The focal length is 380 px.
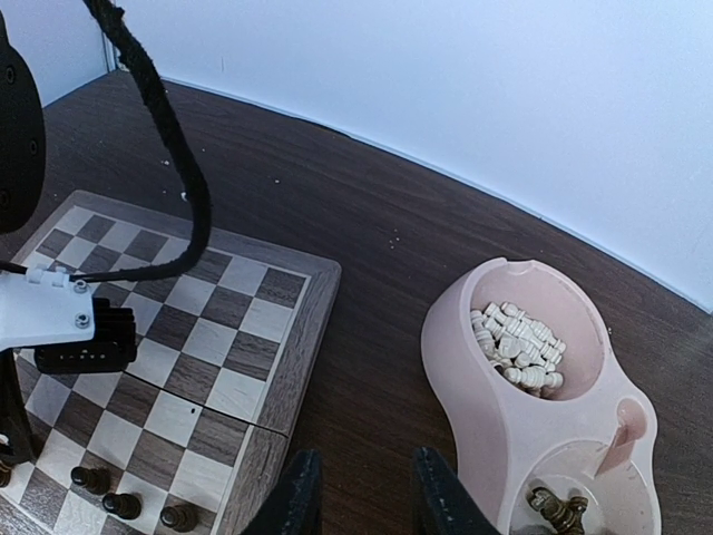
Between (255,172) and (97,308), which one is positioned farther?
(255,172)

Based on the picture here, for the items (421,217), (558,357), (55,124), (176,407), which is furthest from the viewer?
(55,124)

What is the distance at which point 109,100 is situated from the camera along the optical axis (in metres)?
0.476

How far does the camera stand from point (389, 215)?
387 mm

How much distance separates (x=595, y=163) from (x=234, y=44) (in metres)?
0.529

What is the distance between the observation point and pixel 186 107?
48.1cm

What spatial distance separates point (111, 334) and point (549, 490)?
27.7cm

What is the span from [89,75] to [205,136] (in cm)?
42.6

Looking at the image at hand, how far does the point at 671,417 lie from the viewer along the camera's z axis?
0.272m

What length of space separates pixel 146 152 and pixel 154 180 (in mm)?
65

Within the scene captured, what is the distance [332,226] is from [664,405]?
0.390 meters

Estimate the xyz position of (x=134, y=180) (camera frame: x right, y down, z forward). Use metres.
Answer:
(-0.254, -0.094, 0.362)

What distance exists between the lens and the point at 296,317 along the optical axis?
0.261 meters

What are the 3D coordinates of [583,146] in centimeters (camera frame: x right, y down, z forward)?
(26.3, -14.0, 38.2)

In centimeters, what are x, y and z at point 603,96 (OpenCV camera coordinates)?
(26.9, -18.7, 33.4)

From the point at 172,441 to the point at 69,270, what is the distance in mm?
173

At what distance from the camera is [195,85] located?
53.4 cm

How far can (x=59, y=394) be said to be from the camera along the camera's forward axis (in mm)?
185

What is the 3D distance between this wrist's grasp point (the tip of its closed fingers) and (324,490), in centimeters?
14.8

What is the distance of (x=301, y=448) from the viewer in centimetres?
22.4

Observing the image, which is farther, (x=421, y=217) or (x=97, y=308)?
(x=421, y=217)

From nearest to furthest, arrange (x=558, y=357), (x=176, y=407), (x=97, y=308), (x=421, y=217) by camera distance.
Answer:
(x=97, y=308) → (x=176, y=407) → (x=558, y=357) → (x=421, y=217)

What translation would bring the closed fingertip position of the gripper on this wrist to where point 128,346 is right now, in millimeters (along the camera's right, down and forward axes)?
(-112, -16, 61)

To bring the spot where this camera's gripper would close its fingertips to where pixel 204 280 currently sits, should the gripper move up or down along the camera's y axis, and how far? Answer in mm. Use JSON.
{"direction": "up", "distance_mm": 42}

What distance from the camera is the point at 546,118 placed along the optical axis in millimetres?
383

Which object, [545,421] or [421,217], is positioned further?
[421,217]

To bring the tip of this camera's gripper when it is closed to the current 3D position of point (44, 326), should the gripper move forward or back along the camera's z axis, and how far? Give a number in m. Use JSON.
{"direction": "forward", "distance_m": 0.028}
